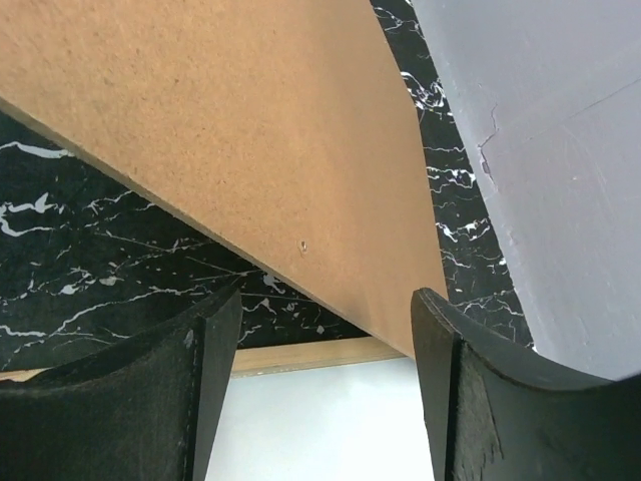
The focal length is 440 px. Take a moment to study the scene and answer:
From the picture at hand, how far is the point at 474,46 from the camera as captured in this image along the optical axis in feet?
1.698

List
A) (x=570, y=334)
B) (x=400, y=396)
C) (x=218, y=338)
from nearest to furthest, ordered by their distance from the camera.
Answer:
(x=218, y=338) → (x=400, y=396) → (x=570, y=334)

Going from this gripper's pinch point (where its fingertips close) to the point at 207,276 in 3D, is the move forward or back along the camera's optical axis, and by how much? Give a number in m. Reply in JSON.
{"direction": "forward", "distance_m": 0.164}

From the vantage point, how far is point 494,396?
0.223ft

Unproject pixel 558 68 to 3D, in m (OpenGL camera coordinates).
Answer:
(0.249, 0.180, -0.439)

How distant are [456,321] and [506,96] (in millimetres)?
462

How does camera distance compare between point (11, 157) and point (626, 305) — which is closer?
point (11, 157)

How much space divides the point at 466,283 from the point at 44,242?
0.363m

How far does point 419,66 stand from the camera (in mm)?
523

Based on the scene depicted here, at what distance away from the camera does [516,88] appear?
478mm

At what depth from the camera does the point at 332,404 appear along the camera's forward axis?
321 millimetres

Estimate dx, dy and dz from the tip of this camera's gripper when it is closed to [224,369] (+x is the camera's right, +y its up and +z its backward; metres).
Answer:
(-0.030, -0.020, 0.018)

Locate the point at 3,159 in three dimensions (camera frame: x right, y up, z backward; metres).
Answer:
(-0.195, 0.050, -0.277)

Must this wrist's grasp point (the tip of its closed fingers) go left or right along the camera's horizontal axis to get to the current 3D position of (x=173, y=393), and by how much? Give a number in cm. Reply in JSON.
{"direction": "left", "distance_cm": 3.2}

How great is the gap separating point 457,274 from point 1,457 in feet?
1.397

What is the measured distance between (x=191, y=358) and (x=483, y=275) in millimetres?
410

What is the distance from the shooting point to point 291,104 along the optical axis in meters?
0.169

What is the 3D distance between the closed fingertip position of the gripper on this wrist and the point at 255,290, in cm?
18.6

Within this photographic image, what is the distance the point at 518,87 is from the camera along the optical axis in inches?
18.76

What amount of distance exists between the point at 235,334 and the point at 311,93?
0.110 metres

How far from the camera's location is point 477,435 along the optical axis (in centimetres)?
7.7

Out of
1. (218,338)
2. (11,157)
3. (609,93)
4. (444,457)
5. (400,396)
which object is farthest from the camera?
(609,93)

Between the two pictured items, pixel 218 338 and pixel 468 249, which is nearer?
pixel 218 338

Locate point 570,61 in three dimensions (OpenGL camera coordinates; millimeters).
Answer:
(256, 183, -428)

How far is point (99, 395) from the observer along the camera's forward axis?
0.213ft

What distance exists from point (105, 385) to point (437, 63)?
0.566 meters

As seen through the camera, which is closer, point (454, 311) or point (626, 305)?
point (454, 311)
